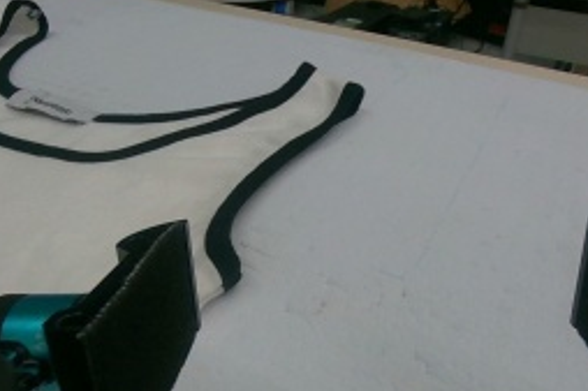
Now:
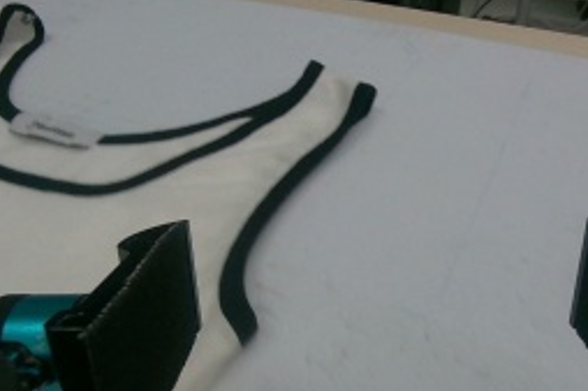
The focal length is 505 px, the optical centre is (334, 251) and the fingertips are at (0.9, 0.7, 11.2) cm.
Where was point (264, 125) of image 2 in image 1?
[255, 114]
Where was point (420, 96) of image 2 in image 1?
[405, 101]
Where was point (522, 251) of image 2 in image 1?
[496, 230]
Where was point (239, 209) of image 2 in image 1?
[228, 179]
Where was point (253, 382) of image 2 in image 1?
[235, 323]
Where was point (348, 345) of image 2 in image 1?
[328, 298]
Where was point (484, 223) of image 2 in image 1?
[462, 206]
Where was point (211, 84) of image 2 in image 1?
[206, 79]
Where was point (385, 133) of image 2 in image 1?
[370, 128]
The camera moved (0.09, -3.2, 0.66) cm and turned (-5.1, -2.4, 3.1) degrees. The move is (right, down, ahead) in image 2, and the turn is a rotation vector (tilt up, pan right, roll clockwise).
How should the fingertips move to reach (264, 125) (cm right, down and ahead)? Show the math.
Same point in image 1: (255, 114)
Lens distortion: small
Without the rotation = (255, 114) rotated by (5.1, 2.4, -3.1) degrees = (266, 69)
Shift in y = 69 - 125 = -56 px
Pixels from centre = 69 - 251 = -182 px
Depth = (focal length * move down - pixels from centre * move ahead) / shift = (505 * (-3.2) - (-182) * 0.66) / (-56) = (-1616 - (-120.12)) / (-56) = -1495.88 / (-56) = 26.7 cm
Right of the camera = (x - centre x) * depth / focal length = (264 - 334) * 26.7 / 505 = -3.7 cm
Down from the camera = (y - centre y) * depth / focal length = (125 - 251) * 26.7 / 505 = -6.7 cm
From the fingertips = (right, down, depth) - fingertips = (-3.7, -6.7, 26.7) - (0.9, 0.7, 11.2) = (-4.6, -7.4, 15.5) cm
Between the fingers? no
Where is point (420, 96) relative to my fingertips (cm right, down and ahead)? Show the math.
Same point in image 1: (405, 101)
Lens distortion: small
Without the rotation = (405, 101) rotated by (5.1, 2.4, -3.1) degrees = (420, 45)
Shift in y = 45 - 96 = -51 px
Pixels from centre = 45 - 251 = -206 px
Depth = (focal length * move down - pixels from centre * move ahead) / shift = (505 * (-3.2) - (-206) * 0.66) / (-51) = (-1616 - (-135.96)) / (-51) = -1480.04 / (-51) = 29.0 cm
Right of the camera = (x - centre x) * depth / focal length = (420 - 334) * 29.0 / 505 = 4.9 cm
Down from the camera = (y - centre y) * depth / focal length = (96 - 251) * 29.0 / 505 = -8.9 cm
From the fingertips = (right, down, depth) - fingertips = (4.9, -8.9, 29.0) - (0.9, 0.7, 11.2) = (4.0, -9.6, 17.8) cm
Between the fingers? no
